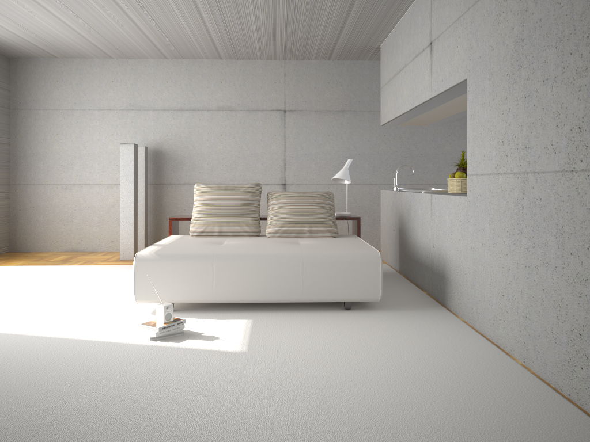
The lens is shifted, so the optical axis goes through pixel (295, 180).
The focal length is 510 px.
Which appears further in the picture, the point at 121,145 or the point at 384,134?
the point at 384,134

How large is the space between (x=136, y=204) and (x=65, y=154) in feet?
5.78

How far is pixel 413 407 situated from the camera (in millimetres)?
2545

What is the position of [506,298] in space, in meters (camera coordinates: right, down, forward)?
(1.40, 0.79, 3.39)

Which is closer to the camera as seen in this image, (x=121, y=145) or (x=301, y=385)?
(x=301, y=385)

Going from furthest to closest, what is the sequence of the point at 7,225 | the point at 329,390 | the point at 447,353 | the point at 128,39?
1. the point at 7,225
2. the point at 128,39
3. the point at 447,353
4. the point at 329,390

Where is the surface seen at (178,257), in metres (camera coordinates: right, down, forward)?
(-1.00, 0.66, 4.37)

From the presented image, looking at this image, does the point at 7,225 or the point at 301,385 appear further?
the point at 7,225

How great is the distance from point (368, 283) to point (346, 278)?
0.20 metres

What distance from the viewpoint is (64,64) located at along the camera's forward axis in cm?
826

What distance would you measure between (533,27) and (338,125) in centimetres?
543

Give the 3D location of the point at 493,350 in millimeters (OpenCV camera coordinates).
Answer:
(1327, 1141, 3405)

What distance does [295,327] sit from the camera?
3.94 m

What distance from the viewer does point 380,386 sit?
9.22ft

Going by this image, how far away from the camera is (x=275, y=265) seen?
14.4ft

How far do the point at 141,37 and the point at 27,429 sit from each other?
5753 mm

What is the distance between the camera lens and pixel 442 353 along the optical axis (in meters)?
3.35

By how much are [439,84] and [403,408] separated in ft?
10.3

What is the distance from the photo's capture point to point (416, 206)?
5566 mm

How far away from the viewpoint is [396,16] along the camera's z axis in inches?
244

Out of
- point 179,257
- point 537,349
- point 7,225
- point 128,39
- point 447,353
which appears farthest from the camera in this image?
point 7,225

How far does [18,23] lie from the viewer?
6449 millimetres

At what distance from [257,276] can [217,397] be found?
1735mm
